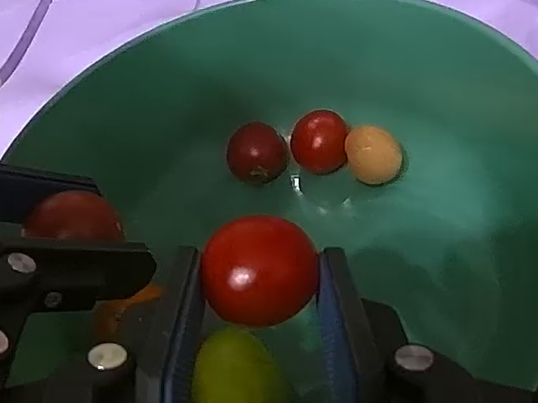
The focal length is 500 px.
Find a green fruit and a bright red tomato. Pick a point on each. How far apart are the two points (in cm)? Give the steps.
Green fruit: at (237, 388), depth ≈ 13.9 cm
Bright red tomato: at (260, 264), depth ≈ 10.7 cm
Difference across the image ≈ 4.9 cm
Depth difference = 13.9 − 10.7 = 3.2 cm
Straight-line distance = √(difference across the image² + depth difference²) = √(4.9² + 3.2²) = 5.9 cm
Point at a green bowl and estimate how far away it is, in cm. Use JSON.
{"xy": [485, 246], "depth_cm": 18.0}
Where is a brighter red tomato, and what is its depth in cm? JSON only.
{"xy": [75, 213], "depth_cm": 13.4}
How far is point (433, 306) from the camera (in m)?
0.174
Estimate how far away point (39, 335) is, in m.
0.142
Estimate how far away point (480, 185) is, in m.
0.190
